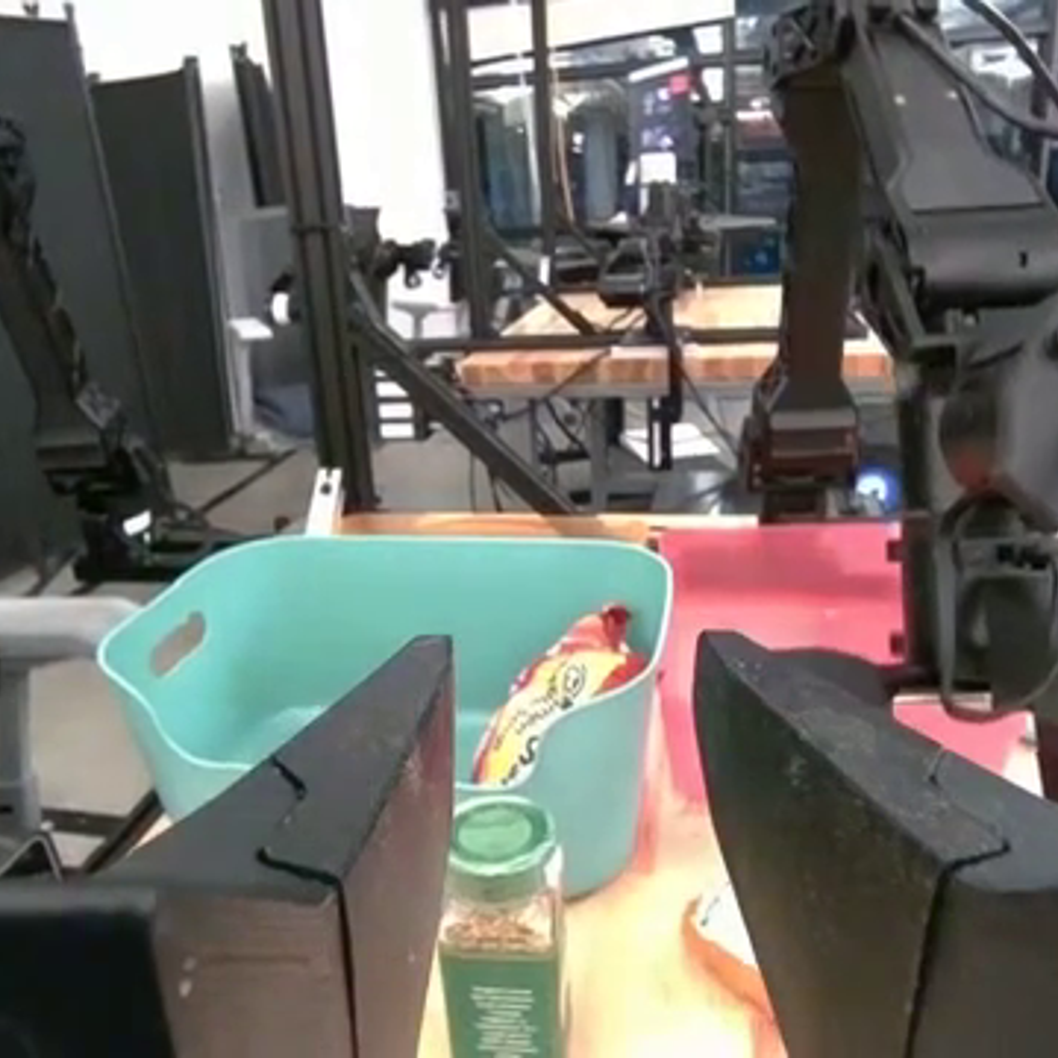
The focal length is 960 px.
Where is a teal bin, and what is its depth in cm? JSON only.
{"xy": [289, 615], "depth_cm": 60.2}
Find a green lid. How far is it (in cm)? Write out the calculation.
Pixel: (504, 847)
Endpoints: (504, 797), (504, 900)
Span in pixels = 900 - 797 = 103 px
Physical span ≈ 3.6 cm
Distance from the camera = focal length · physical span / span in pixels = 960 · 3.6 / 103 = 33.6 cm
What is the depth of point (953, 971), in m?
0.062
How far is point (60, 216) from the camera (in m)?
3.173
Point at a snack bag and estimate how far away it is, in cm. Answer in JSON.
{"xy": [589, 662], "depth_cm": 46.6}
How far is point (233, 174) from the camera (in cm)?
357.6
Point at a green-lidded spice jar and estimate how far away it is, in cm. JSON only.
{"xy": [504, 909], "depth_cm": 32.3}
